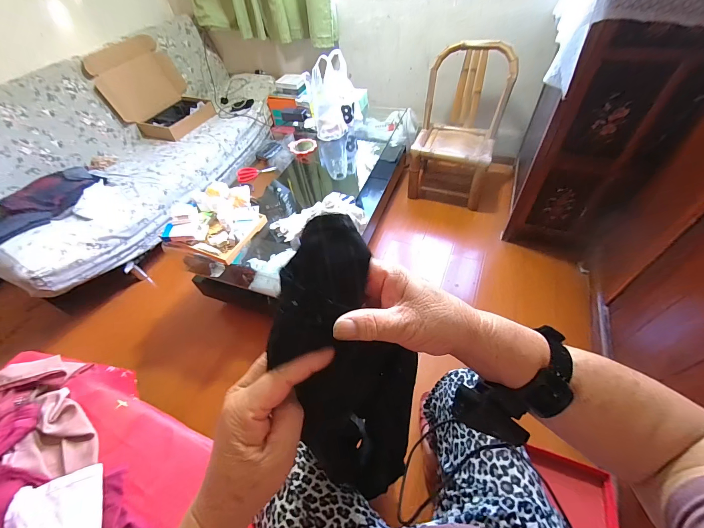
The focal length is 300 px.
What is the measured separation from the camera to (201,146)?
1819mm

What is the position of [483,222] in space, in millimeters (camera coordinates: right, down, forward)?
(721, -225, 1669)

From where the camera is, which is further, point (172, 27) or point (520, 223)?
point (172, 27)

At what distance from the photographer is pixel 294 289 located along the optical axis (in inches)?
8.66

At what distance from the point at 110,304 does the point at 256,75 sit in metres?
1.846

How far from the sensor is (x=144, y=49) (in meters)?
1.898

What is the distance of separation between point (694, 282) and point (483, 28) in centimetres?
148.1

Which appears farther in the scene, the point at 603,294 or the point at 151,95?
the point at 151,95

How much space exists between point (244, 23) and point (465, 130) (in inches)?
63.22

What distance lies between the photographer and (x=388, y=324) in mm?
217

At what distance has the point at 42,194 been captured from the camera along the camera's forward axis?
58.45 inches

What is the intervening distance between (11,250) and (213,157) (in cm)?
99.0

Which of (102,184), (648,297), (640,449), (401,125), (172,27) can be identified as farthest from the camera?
(172,27)

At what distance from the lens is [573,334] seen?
1171 mm

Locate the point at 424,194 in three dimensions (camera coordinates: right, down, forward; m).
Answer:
(0.460, -0.442, 1.938)

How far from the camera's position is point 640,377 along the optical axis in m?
0.245

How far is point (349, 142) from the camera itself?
5.361 feet

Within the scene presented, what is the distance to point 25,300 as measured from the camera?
1290mm

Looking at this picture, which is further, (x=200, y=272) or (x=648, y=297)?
(x=200, y=272)

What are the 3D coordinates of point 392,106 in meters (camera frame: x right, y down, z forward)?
(0.275, -1.065, 2.060)

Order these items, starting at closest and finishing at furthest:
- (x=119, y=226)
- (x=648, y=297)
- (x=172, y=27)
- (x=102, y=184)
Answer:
(x=648, y=297)
(x=119, y=226)
(x=102, y=184)
(x=172, y=27)

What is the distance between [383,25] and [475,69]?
61.9cm

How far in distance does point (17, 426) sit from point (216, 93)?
232.1 centimetres
